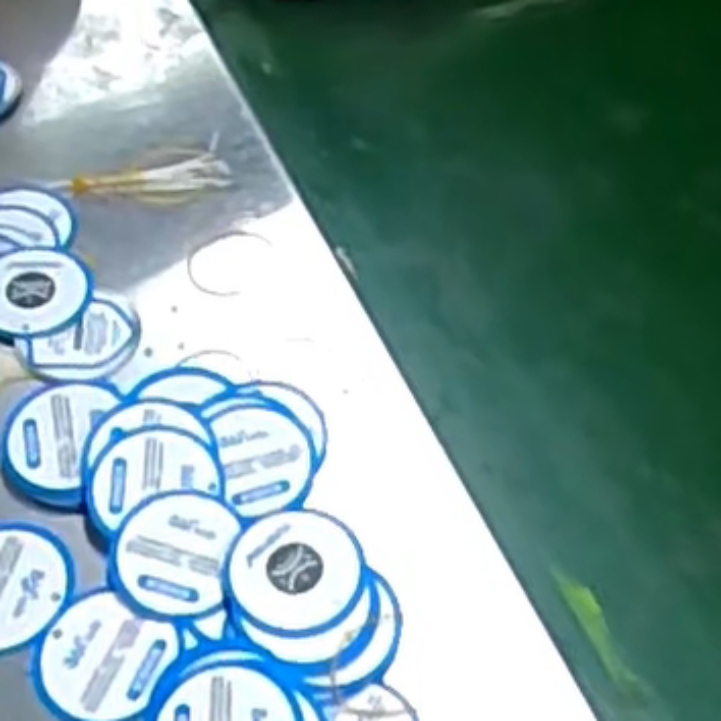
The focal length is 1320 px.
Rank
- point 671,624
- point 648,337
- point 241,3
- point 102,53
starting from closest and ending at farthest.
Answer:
point 671,624 < point 648,337 < point 102,53 < point 241,3

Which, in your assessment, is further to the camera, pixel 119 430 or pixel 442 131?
pixel 442 131

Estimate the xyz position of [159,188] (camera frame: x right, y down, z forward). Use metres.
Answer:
(-0.090, -0.077, 0.590)

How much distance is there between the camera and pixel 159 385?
521mm

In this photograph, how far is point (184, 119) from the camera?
61.2 cm

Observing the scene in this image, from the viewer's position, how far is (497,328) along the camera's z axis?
0.57 m

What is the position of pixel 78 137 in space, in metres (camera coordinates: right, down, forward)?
(-0.130, -0.103, 0.603)

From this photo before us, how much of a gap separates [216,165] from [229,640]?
0.750 ft

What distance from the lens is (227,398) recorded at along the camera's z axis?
20.40 inches

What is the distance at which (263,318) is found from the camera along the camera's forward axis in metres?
0.55

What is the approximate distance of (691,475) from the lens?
21.31 inches

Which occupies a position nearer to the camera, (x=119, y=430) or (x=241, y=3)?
(x=119, y=430)

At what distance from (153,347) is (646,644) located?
225mm

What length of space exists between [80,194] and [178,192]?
4.3 cm

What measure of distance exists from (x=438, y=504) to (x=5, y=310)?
7.56 inches

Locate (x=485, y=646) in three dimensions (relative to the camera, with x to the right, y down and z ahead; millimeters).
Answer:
(44, 99, 476)

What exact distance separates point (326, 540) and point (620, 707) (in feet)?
0.39

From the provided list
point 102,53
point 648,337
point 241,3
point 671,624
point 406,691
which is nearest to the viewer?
point 406,691

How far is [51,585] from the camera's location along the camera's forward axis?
1.556ft

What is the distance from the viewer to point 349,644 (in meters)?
0.46

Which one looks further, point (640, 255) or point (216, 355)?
point (640, 255)

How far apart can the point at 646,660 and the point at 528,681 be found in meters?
0.06

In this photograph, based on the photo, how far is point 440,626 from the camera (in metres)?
0.48
